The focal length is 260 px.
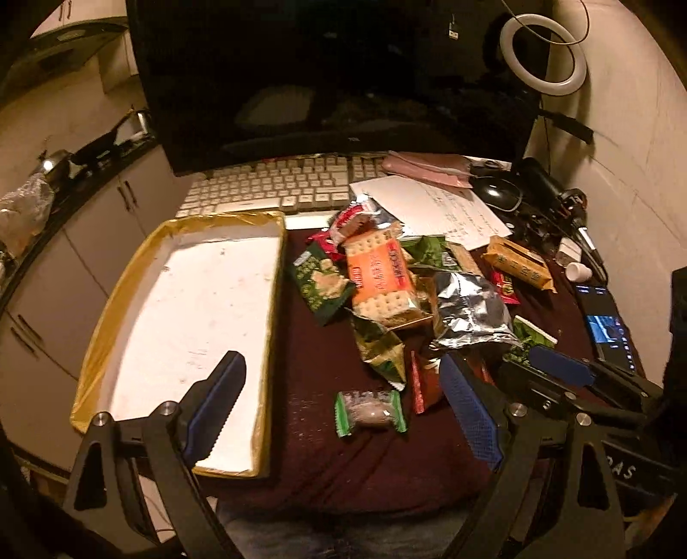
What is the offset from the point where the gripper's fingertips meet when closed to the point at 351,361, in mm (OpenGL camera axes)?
(9, -29, -82)

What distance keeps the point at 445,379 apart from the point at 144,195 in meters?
1.356

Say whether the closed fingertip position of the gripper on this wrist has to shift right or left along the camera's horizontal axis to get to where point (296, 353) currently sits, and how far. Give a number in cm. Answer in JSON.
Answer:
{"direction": "left", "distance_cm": 3.8}

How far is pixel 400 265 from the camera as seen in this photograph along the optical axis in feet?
0.749

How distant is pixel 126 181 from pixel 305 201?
1.073m

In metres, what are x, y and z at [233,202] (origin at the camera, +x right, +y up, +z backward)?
(-0.150, 0.114, -0.338)

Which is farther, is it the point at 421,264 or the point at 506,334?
the point at 421,264

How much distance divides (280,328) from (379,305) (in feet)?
0.302

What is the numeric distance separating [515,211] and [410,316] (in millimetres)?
244

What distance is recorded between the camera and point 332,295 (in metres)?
0.241

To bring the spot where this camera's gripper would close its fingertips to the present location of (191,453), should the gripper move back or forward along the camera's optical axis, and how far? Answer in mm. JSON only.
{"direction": "back", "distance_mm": 75}

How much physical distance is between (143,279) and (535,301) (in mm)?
439

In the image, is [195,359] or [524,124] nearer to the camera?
[195,359]

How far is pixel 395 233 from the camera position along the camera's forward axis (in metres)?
0.249

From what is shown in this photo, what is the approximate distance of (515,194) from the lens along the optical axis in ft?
1.011

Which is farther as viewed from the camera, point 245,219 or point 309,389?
point 245,219

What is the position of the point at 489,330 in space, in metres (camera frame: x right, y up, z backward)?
(0.108, -0.034, -0.168)

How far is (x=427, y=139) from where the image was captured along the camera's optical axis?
39.5cm

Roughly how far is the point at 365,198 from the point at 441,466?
0.919 ft

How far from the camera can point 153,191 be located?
1.003 m

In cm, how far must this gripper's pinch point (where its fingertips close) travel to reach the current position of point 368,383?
8.4

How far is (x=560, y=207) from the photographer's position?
0.261m

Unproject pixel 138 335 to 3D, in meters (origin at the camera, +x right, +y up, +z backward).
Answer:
(-0.228, -0.058, -0.231)

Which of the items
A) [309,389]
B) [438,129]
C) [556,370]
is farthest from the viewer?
[438,129]

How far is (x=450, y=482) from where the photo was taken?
0.139m

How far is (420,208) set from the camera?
1.016 ft

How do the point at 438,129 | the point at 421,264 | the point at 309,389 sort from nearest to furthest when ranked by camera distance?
the point at 309,389
the point at 421,264
the point at 438,129
